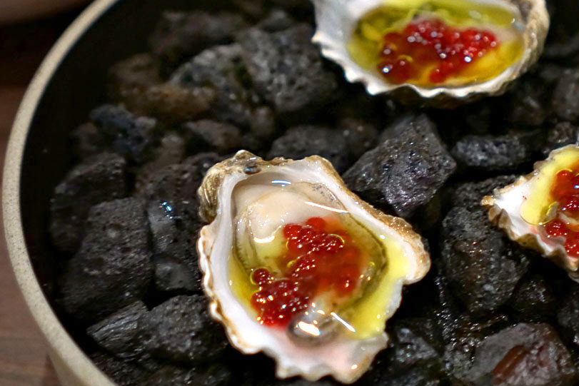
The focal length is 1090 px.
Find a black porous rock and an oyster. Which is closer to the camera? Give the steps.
Black porous rock: pixel (108, 262), depth ≈ 30.8 cm
Oyster: pixel (437, 21), depth ≈ 36.4 cm
Compare the depths: 30.8 < 36.4
Closer: black porous rock
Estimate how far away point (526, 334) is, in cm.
29.4
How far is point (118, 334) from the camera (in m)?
0.30
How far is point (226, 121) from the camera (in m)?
0.34
